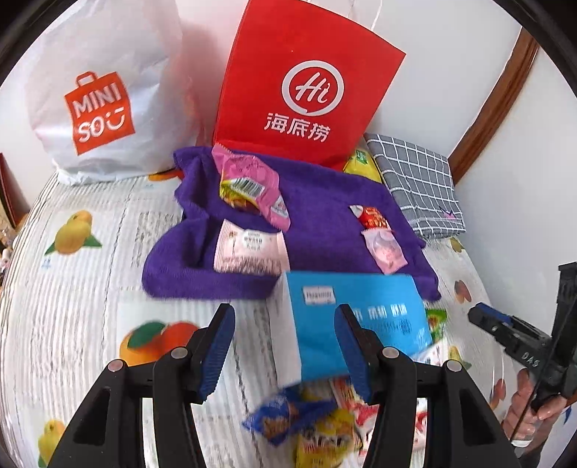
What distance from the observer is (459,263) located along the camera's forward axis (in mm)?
411

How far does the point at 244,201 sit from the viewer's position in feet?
0.79

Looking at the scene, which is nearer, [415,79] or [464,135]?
[415,79]

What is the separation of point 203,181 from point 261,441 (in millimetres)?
286

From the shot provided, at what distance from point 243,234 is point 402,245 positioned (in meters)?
0.25

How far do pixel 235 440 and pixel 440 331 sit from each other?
226mm

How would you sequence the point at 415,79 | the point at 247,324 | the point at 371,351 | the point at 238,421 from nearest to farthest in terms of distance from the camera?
the point at 371,351 < the point at 238,421 < the point at 247,324 < the point at 415,79

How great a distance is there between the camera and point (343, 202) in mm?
365

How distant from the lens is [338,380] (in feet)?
0.58

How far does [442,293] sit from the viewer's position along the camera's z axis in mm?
319

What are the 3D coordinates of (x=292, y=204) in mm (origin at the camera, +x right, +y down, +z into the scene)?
(6, -42, 321)

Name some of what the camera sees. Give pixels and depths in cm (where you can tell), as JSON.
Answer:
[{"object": "red candy", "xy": [371, 218], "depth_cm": 33.4}, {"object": "pink candy", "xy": [384, 250], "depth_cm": 29.7}, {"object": "blue box", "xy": [355, 316]}, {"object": "pale pink packet", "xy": [248, 249], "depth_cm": 22.0}, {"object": "towel amid loose snacks", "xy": [325, 219], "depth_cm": 32.3}, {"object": "tablecloth", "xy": [85, 290]}]

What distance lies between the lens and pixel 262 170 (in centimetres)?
23.7

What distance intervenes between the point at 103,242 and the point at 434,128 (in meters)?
0.73

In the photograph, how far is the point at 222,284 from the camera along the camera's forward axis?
7.16 inches

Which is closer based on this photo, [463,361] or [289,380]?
[289,380]

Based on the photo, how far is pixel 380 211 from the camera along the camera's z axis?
372 millimetres

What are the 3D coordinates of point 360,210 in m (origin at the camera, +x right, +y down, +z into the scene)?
(0.112, -0.038, 0.345)
